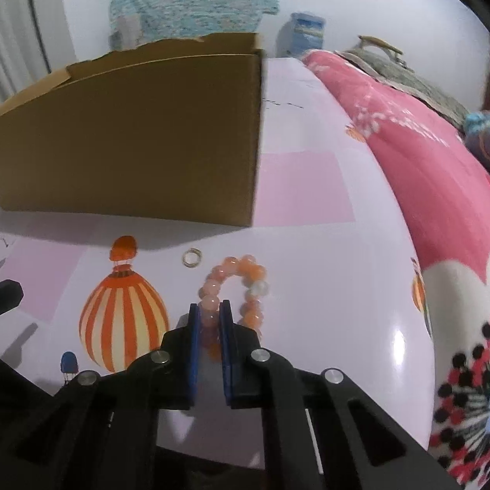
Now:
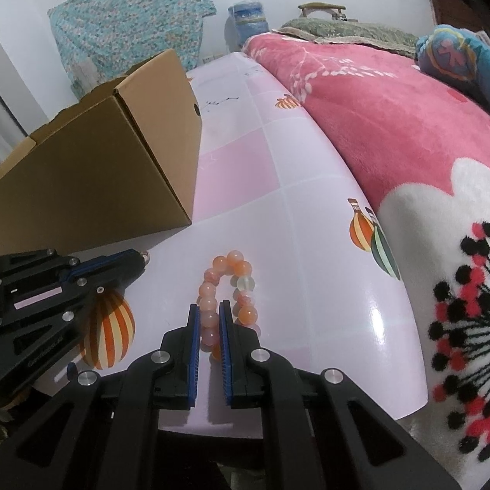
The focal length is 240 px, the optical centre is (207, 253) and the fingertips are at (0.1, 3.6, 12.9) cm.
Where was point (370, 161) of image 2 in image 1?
[427, 226]
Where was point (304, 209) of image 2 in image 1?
[374, 253]
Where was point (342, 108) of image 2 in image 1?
[409, 163]
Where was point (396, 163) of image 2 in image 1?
[449, 237]
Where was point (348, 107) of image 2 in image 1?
[415, 164]
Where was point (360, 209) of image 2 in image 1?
[417, 270]
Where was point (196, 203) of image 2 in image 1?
[256, 206]
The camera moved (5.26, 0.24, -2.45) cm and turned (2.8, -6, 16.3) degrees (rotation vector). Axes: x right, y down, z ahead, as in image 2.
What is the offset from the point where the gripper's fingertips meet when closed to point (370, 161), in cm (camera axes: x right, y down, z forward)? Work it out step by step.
Match in image 1: (427, 226)
Lens distortion: too large to triangulate
Depth by eye ≈ 13.2 cm
Right of the camera ≈ 11.6 cm
Down from the camera ≈ -6.5 cm
From the fingertips = (right, down, depth) - fingertips = (11.6, -6.5, 13.2) - (0.1, 3.6, 12.9) = (11.5, -10.1, 0.3) cm
Would closing now pinch that exact spot? no
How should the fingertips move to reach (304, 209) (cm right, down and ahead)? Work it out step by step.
Match in image 1: (374, 253)
Lens distortion: too large to triangulate
Depth by eye ≈ 13.6 cm
Right of the camera ≈ 5.9 cm
Down from the camera ≈ -2.7 cm
From the fingertips = (right, down, depth) - fingertips = (5.9, -2.7, 13.6) - (0.1, 3.6, 12.9) = (5.8, -6.3, 0.7) cm
Would closing now pinch that exact spot? no
